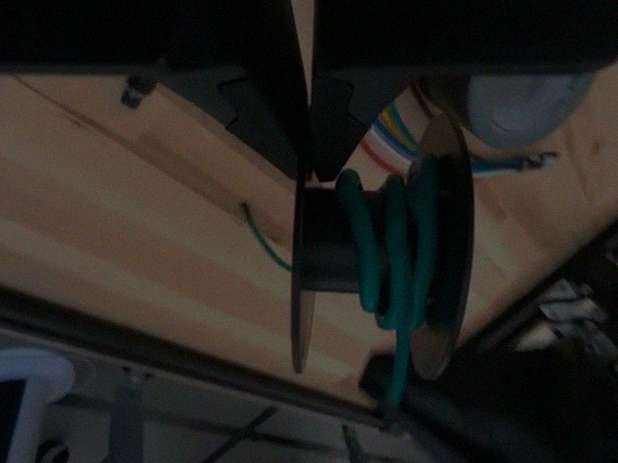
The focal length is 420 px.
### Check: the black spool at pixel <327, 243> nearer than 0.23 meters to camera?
Yes

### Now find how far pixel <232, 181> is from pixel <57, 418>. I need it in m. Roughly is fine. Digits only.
1.65

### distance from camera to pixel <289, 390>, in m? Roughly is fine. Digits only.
0.50

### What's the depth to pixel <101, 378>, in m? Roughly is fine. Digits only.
1.51

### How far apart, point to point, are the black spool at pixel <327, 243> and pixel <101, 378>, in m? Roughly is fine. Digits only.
1.66

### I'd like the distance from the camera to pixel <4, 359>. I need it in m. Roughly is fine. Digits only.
1.31

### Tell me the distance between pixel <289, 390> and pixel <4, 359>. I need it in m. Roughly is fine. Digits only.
1.21

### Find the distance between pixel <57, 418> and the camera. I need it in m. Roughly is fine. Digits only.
1.56

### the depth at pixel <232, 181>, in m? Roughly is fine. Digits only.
0.32

